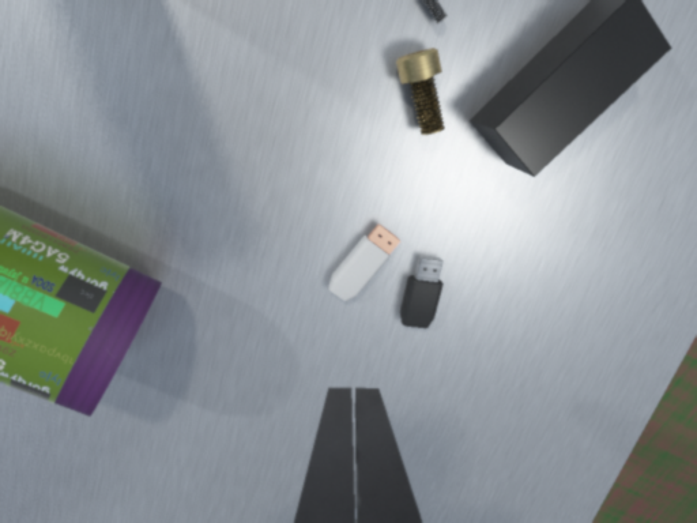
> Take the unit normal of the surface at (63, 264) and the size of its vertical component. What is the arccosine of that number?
69 deg
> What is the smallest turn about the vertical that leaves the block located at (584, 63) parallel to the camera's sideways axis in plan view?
44 deg
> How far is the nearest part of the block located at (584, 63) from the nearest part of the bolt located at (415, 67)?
14 mm
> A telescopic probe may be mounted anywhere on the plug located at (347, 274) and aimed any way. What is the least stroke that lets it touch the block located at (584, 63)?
63 mm
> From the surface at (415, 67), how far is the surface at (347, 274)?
101 mm
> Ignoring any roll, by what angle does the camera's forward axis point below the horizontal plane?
68 deg
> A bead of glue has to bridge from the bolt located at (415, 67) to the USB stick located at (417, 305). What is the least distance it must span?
61 mm
